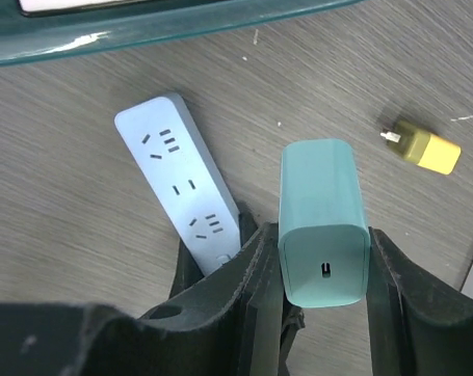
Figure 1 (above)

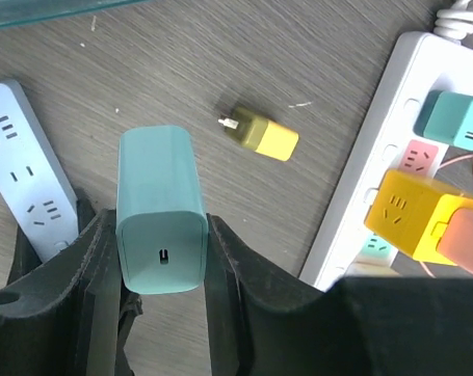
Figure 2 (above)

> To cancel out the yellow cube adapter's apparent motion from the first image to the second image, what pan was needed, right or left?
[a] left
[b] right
a
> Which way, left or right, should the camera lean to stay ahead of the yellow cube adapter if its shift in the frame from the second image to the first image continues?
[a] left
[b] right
b
